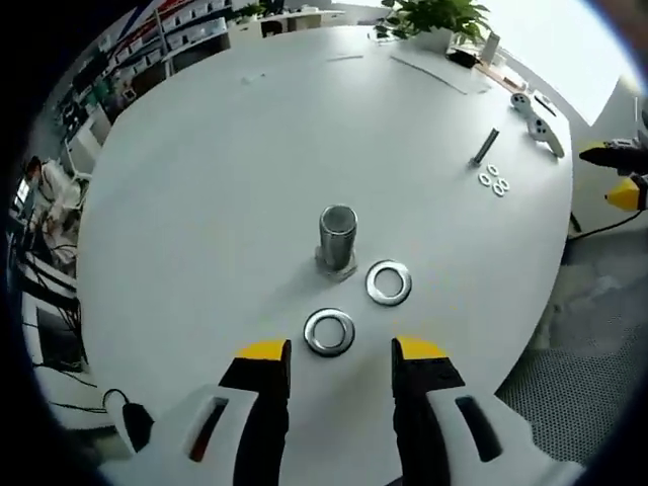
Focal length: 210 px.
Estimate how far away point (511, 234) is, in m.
0.18
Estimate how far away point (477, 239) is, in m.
0.18
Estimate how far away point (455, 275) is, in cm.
16.4
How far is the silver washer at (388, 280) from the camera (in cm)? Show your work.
Actual span ~ 3.5 cm
Edge pixels: (388, 260), (388, 305)
Apparent span = 305 - 260 = 45 px
Depth = focal length * actual span / apparent span = 210 * 3.5 / 45 = 16.3 cm
